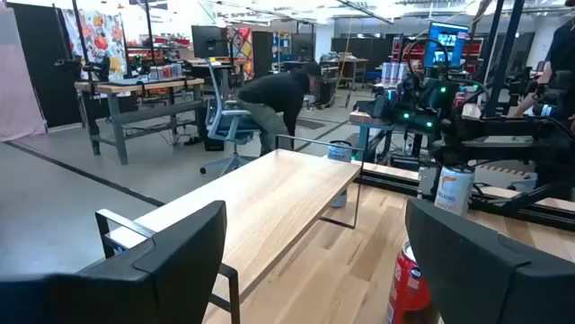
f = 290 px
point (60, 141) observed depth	3.952 meters.
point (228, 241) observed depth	0.349 meters.
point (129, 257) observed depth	0.065 meters.
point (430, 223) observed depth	0.089 meters.
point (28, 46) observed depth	3.988 meters.
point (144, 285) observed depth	0.057 meters.
